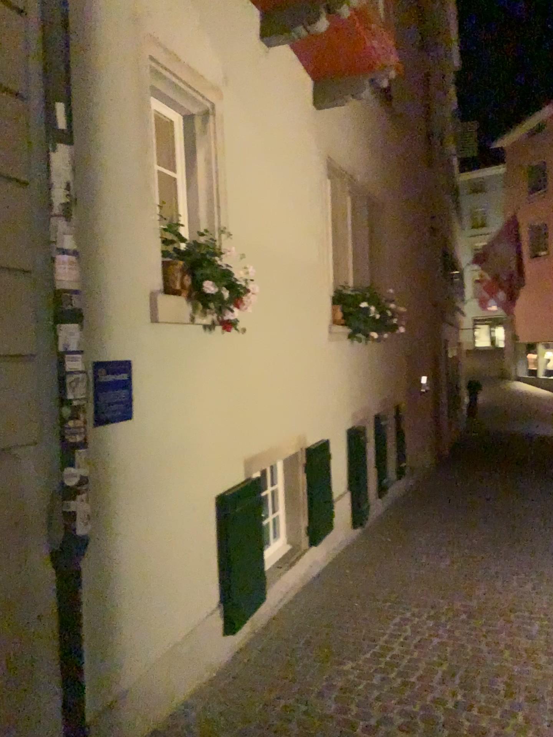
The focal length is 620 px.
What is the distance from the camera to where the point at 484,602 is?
4445 millimetres

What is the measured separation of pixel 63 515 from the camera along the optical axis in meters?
2.35

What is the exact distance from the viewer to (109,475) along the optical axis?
8.75 ft

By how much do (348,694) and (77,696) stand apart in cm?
147

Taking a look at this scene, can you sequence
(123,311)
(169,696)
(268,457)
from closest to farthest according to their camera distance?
(123,311) → (169,696) → (268,457)

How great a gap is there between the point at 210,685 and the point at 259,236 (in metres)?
2.82

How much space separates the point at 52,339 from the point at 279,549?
3083 mm

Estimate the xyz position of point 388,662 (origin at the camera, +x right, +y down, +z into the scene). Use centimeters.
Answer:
(66, 175, 357)

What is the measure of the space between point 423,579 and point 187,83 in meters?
3.97

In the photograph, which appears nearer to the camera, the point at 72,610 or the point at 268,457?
the point at 72,610

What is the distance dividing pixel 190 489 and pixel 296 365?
1.86 metres

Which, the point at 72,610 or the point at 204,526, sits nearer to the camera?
the point at 72,610

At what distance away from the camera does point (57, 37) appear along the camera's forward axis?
93.2 inches

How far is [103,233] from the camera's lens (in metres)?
2.68

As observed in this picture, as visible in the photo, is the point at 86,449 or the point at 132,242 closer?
the point at 86,449

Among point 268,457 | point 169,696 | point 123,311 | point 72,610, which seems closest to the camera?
point 72,610

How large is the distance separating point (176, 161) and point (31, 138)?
3.89 ft

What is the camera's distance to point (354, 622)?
413 centimetres

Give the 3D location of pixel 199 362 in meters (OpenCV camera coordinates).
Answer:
(-0.42, 0.01, 3.41)

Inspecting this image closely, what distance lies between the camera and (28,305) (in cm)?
223

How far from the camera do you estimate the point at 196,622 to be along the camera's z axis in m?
3.31

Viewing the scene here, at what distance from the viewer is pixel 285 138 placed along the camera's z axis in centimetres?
481

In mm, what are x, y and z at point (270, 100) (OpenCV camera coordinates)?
(-33, -1911, 4531)
